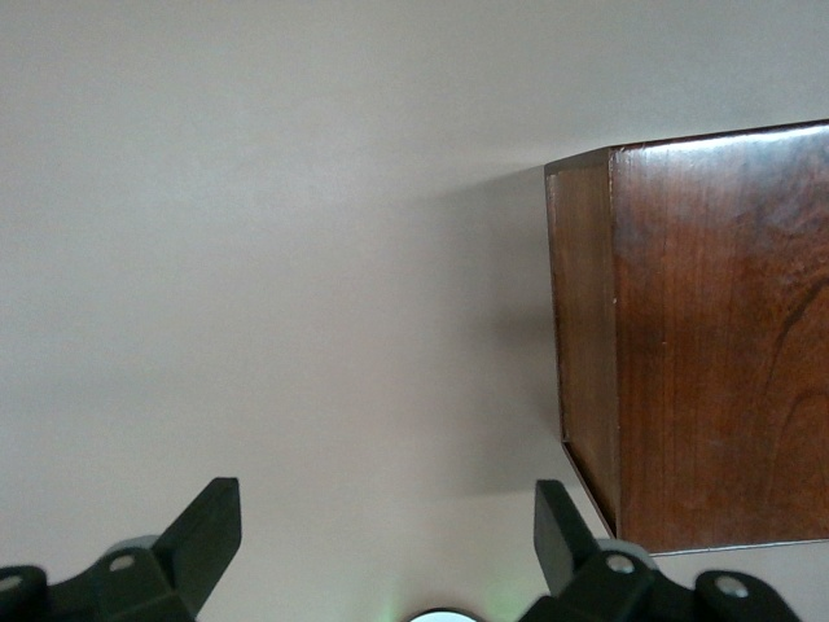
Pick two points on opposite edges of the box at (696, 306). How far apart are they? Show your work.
True span ≈ 33.7 cm
Endpoints: (685, 137), (712, 546)
Span in the image = √((712 − 685)² + (546 − 137)²) = 410 px
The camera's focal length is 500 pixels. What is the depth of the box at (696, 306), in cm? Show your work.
Depth = focal length × true span ÷ span in the image = 500 × 33.7 ÷ 410 = 41.1 cm
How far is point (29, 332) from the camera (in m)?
0.627
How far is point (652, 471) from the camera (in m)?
0.412
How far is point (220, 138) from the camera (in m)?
0.569
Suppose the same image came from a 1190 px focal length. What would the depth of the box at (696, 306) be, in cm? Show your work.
Depth = focal length × true span ÷ span in the image = 1190 × 33.7 ÷ 410 = 97.8 cm
